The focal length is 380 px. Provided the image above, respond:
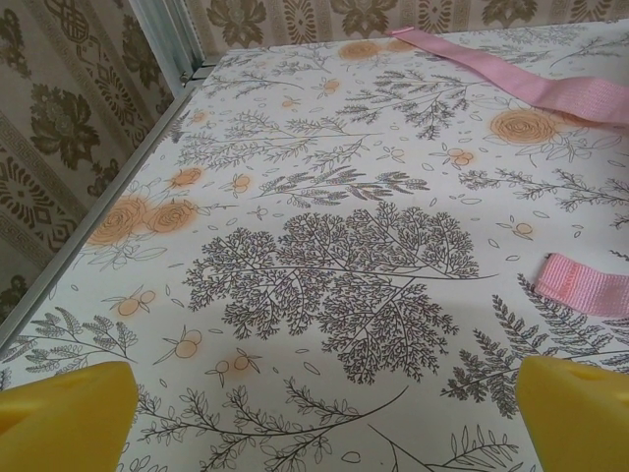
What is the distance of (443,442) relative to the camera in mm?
143

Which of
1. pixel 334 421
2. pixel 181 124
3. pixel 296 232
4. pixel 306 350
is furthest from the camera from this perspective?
pixel 181 124

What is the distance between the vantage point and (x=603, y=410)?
0.066 m

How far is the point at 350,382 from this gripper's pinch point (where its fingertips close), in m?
0.076

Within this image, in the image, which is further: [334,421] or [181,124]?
[181,124]

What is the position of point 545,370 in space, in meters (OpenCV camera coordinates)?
(0.050, 0.029, 0.082)

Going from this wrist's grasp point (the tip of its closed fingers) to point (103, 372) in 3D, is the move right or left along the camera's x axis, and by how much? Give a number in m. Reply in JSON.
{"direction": "left", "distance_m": 0.049}

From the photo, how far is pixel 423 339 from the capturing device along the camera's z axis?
170 millimetres

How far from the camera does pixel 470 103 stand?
282mm

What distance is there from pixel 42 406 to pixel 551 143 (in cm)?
27.7

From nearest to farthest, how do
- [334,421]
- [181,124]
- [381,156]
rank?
[334,421] → [381,156] → [181,124]

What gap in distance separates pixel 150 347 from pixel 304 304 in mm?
79

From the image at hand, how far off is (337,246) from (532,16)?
0.335 meters

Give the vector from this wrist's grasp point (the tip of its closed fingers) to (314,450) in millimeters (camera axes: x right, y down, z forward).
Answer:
(-3, 49, 54)

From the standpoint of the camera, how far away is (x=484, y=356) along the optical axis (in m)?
0.161

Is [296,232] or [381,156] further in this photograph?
[381,156]

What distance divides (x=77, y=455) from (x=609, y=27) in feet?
1.461

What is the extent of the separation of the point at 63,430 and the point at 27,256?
28.9cm

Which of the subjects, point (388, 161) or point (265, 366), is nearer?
point (265, 366)

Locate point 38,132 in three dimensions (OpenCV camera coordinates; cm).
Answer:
(-22.2, -8.3, 30.1)

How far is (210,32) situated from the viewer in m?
0.438

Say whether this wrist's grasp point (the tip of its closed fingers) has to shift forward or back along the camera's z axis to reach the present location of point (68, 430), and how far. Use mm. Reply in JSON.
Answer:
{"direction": "back", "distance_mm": 22}

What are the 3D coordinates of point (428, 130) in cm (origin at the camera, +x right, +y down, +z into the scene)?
(7.7, -7.5, 26.8)

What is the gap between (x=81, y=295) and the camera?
22.0 centimetres

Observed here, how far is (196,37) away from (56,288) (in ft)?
1.113

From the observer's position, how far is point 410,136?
26.7cm

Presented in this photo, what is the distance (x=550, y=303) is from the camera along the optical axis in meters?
0.172
